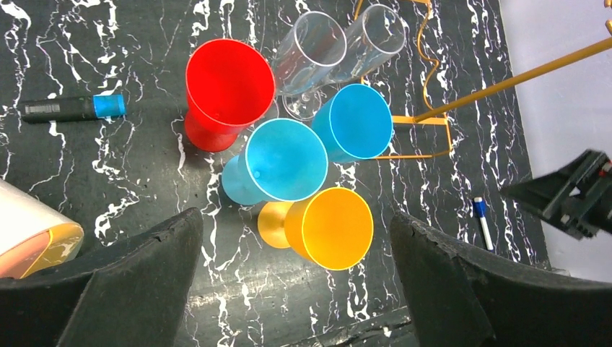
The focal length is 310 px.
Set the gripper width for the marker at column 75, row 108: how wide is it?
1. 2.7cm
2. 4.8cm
1. 2.7cm
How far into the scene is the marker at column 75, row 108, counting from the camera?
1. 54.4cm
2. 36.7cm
2. 36.7cm
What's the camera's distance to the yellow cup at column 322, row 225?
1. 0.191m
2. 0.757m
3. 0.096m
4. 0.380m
4. 0.380m
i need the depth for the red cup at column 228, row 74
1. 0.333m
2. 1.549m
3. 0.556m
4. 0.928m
1. 0.333m
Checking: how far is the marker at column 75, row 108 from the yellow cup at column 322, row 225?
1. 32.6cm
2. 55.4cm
1. 32.6cm
